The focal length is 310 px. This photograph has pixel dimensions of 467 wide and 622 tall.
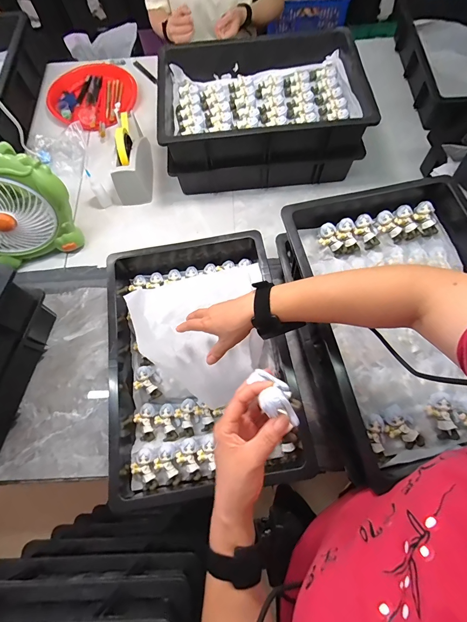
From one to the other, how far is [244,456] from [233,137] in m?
0.60

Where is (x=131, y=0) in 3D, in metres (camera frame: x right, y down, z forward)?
(-0.553, -1.687, 1.668)

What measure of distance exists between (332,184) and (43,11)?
84.77 inches

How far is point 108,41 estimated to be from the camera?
3.945 ft

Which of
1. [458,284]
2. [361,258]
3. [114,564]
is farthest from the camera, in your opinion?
[361,258]

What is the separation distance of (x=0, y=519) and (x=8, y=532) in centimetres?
6.3

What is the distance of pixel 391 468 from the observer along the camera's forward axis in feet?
1.37

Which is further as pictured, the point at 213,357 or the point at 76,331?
the point at 76,331

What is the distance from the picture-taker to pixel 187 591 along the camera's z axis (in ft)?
1.18

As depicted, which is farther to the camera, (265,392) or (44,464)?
(44,464)

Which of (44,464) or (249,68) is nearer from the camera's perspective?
(44,464)

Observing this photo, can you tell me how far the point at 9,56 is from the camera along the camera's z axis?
0.78m

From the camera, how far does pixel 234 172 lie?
0.69 m

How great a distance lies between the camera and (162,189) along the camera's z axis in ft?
2.51

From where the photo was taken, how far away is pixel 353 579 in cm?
23.9

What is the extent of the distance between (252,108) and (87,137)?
438 mm

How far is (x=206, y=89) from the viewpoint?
723 mm

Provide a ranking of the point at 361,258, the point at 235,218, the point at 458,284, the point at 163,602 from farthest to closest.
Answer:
the point at 235,218
the point at 361,258
the point at 163,602
the point at 458,284

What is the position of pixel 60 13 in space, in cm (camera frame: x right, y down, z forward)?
(-98.2, -168.8, 173.8)

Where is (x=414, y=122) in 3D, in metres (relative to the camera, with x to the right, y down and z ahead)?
(0.424, -0.443, 0.720)

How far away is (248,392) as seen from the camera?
12.57 inches

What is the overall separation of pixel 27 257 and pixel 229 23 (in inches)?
33.33

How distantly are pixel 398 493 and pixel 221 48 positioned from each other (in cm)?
89.5
